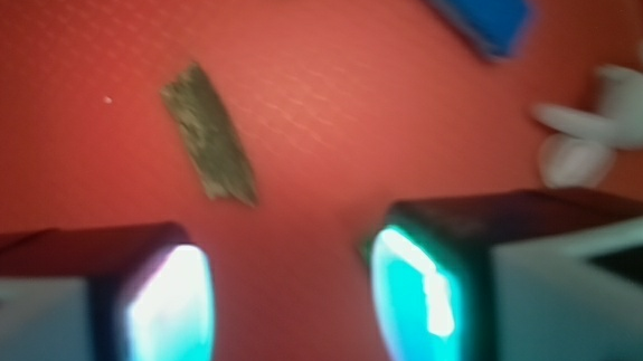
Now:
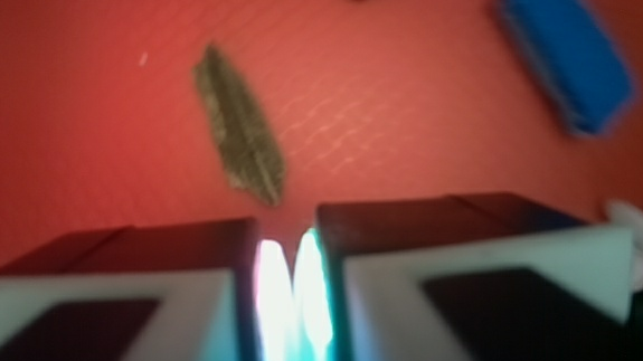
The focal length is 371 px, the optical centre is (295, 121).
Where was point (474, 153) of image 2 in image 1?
[418, 100]
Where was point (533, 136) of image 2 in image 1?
[462, 72]
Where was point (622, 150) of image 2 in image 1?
[539, 63]
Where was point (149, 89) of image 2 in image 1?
[121, 125]
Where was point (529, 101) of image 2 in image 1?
[452, 43]
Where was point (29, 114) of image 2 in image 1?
[15, 180]
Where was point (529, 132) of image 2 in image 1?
[458, 69]
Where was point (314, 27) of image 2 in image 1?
[253, 28]
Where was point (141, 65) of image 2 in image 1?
[106, 105]
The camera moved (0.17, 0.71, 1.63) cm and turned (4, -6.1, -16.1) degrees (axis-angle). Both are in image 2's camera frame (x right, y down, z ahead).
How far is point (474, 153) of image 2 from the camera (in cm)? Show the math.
Same point in image 1: (418, 100)
Lens distortion: small
Corrected for the turn = (418, 100) rotated by (-4, 6.1, 16.1) degrees = (461, 167)
Parallax in y = 167 − 153 = 14 px
Pixels from centre = 167 − 121 = 46 px
Depth = (focal length × move down − pixels from centre × move ahead) / parallax = (371 × 0.71 − 46 × 1.63) / 14 = (263.41 − 74.98) / 14 = 188.43 / 14 = 13.5 cm
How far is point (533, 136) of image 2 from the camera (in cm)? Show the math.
Same point in image 1: (462, 72)
Lens distortion: too large to triangulate
Depth by eye ≈ 13.6 cm
